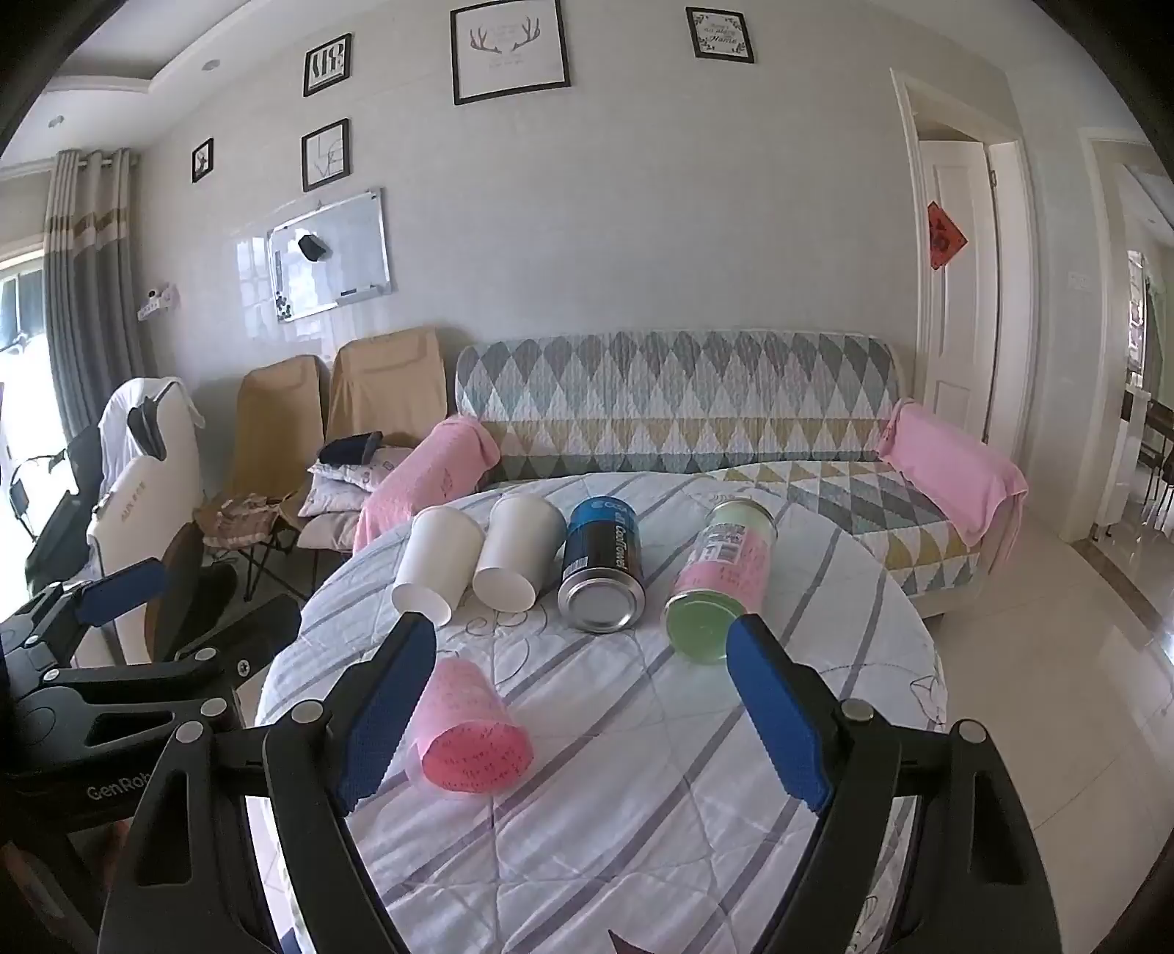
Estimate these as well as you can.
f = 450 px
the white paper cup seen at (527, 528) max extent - 10.4 centimeters
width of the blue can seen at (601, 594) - 5.6 centimeters
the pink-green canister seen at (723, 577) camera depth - 27.7 centimeters
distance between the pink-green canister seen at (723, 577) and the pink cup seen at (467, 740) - 18.2 centimeters
